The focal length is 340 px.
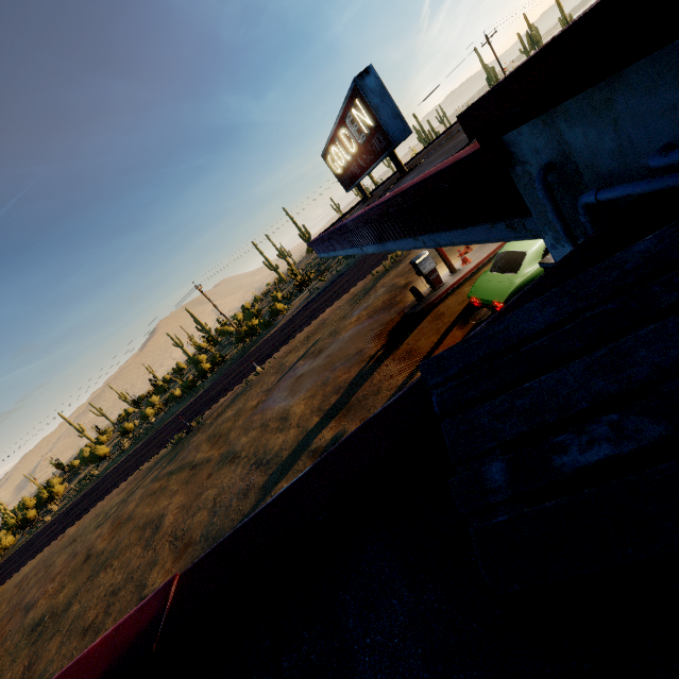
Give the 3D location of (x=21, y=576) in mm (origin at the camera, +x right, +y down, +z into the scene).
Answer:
(-21708, 16179, 23303)

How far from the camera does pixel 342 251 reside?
9495mm

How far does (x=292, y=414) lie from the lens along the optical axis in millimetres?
14010

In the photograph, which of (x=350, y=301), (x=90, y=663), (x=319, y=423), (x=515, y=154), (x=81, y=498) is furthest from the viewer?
(x=81, y=498)

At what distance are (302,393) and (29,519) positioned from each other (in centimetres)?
4875

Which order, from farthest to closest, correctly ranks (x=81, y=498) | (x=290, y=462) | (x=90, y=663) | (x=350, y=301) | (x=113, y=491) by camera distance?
(x=81, y=498) > (x=113, y=491) > (x=350, y=301) > (x=290, y=462) > (x=90, y=663)

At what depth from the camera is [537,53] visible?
156cm

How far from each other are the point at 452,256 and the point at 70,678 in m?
17.1

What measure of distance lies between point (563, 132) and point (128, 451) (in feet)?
140

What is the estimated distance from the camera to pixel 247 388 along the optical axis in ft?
72.7

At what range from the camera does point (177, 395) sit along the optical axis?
38.8 meters

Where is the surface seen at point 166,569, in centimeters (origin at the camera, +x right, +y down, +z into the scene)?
(-569, 753, 1119)

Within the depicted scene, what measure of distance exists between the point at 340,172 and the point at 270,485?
1064cm

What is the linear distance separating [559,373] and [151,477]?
24.9m

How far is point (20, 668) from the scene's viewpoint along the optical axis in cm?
1272

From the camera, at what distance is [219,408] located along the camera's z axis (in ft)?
75.4

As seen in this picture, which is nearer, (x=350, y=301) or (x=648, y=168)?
(x=648, y=168)

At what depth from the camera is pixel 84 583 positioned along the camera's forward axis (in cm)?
1494

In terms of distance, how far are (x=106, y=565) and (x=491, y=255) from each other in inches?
823

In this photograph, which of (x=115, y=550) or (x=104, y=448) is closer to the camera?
(x=115, y=550)

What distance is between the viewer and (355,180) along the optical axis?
10996 mm

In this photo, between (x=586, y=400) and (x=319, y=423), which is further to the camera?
(x=319, y=423)

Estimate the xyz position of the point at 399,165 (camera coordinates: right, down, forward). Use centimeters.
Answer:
(145, -426, 829)
